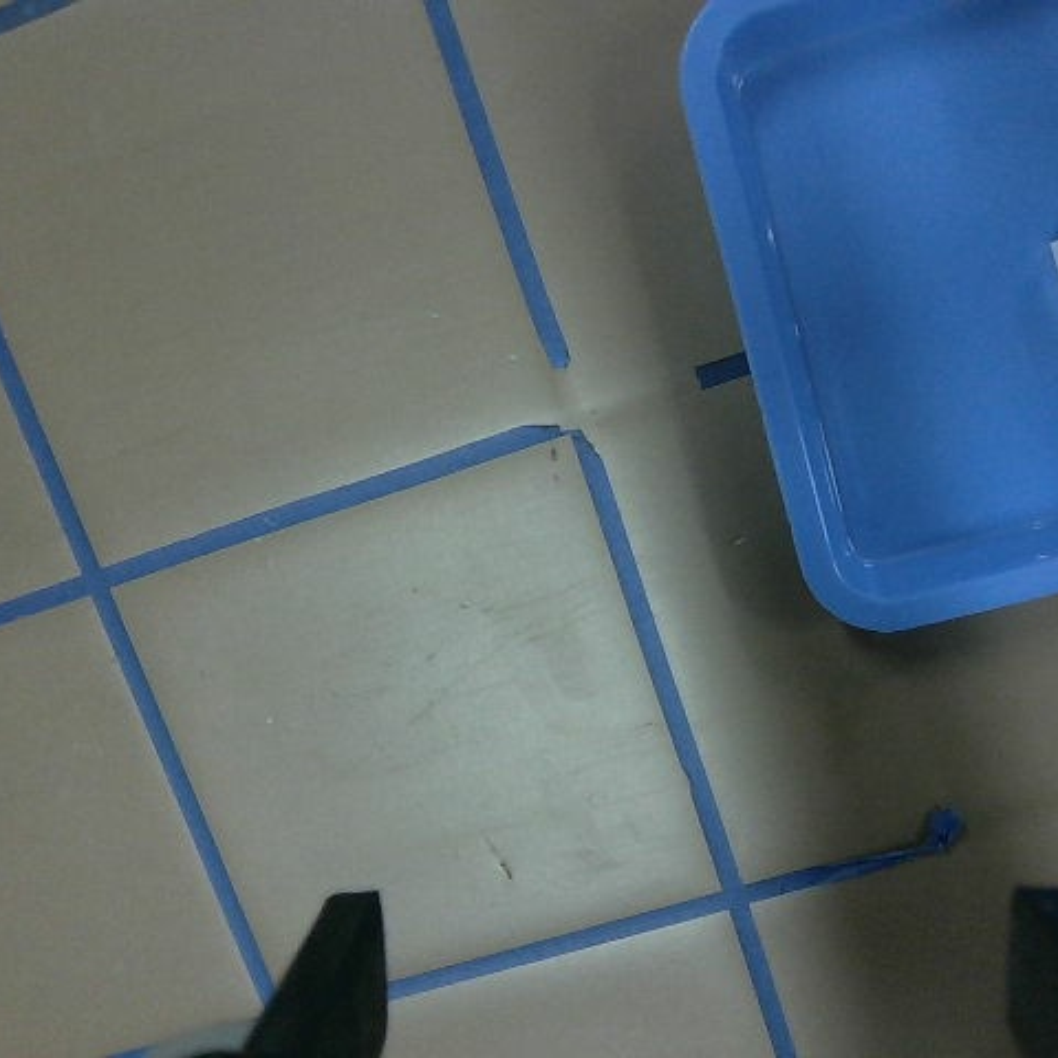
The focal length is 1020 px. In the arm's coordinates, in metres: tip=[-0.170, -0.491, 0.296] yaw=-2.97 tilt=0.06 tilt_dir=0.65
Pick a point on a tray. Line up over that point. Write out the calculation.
Tray: pixel (948, 441)
Where the gripper would land: (691, 564)
Error right in the picture ≈ 0.113 m
Error up in the picture ≈ 0.054 m
Picture right, in the arm's axes = (cos(yaw), sin(yaw)) = (cos(-2.97), sin(-2.97)) = (-0.985, -0.171)
Picture up, in the arm's axes = (-sin(yaw), cos(yaw)) = (0.171, -0.985)
Move = error right × picture right + error up × picture up = 0.113 × (-0.985, -0.171) + 0.054 × (0.171, -0.985) = (-0.102, -0.073) m
New position = tip + move = (-0.170, -0.491) + (-0.102, -0.073) = (-0.272, -0.564) m
Distance to move = √((-0.102)² + (-0.073)²) = 0.125 m
Lined up already (within 0.02 m)? 0.125 ≥ 0.02, so no
